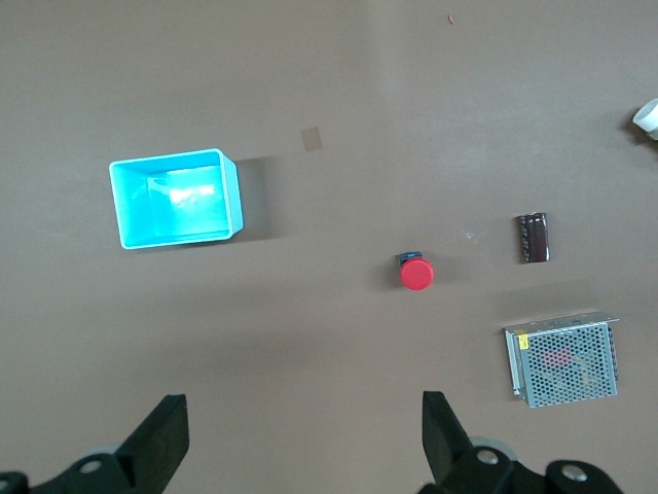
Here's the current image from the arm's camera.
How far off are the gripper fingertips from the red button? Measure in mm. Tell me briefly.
Distance from the claw tips to the red button is estimated at 321 millimeters.
